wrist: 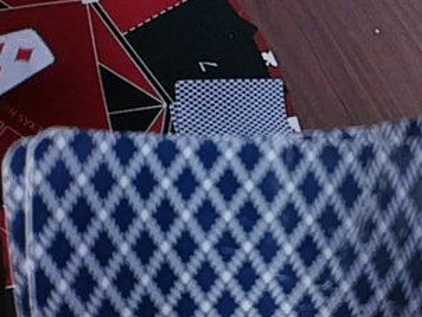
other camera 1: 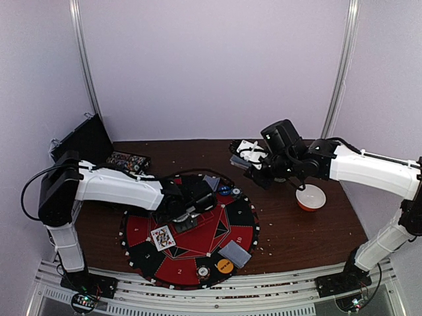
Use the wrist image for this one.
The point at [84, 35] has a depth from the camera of thirty-four centimetres.
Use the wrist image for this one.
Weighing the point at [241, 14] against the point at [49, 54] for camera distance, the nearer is the point at [49, 54].
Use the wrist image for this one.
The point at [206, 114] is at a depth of thirty-four centimetres.
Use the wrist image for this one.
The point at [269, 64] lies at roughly thirty-seven centimetres from the camera.
